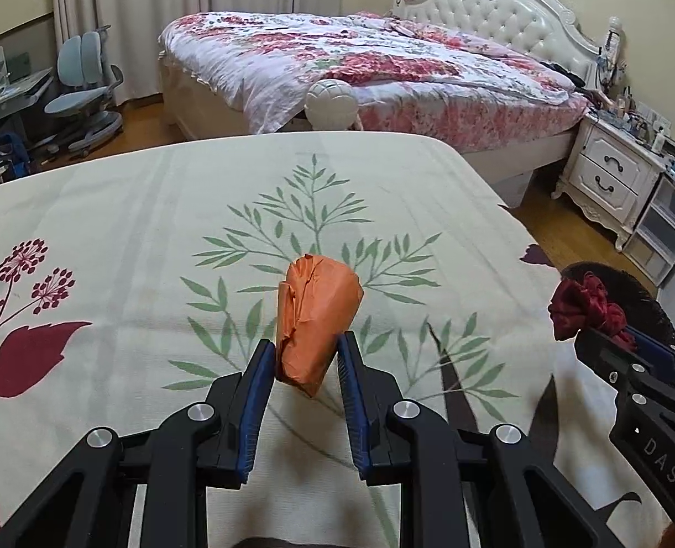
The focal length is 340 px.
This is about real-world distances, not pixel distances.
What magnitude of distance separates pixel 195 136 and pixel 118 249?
1.58 metres

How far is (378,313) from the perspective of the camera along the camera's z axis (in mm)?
197

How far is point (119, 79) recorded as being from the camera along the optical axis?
165.0 cm

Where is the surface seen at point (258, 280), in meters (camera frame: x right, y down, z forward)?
(-0.048, 0.004, 0.205)

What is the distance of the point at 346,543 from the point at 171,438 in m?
0.10

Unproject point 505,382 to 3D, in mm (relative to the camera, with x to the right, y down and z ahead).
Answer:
(98, 63, 173)

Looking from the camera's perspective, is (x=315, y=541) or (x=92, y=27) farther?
(x=92, y=27)

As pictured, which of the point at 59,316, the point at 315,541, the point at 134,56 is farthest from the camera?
the point at 134,56

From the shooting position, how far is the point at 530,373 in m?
0.18

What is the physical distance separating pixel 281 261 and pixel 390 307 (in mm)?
76

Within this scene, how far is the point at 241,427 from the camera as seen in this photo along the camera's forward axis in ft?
0.23

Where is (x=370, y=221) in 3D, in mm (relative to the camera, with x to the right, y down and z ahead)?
(25, -41, 260)

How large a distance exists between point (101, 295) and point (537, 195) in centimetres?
202.5

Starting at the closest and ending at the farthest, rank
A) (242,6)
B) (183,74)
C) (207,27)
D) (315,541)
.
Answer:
(315,541) < (183,74) < (207,27) < (242,6)

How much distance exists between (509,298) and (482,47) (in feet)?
5.98

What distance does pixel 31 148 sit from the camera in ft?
5.17

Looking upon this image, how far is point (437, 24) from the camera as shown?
2.06 m

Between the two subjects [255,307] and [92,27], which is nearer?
[255,307]

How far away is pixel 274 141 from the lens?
0.34m

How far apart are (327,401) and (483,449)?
9.9 centimetres

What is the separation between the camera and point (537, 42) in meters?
1.54

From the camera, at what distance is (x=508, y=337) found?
0.20m

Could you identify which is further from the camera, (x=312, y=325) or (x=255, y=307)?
(x=255, y=307)
